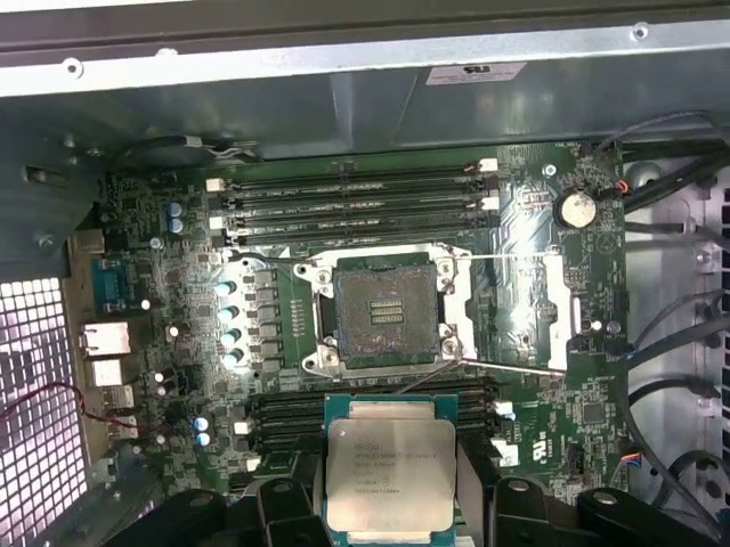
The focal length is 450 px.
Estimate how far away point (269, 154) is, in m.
0.256
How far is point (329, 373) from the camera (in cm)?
26.8
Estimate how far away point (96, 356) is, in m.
0.237
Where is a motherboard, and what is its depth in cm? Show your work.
Position in the image: (267, 285)
Edge pixels: (87, 336), (625, 320)
Span in pixels = √((625 − 87)² + (336 − 320)²) = 538 px
True span ≈ 30.5 cm
Distance = focal length × true span ÷ span in pixels = 450 × 30.5 ÷ 538 = 25.5 cm
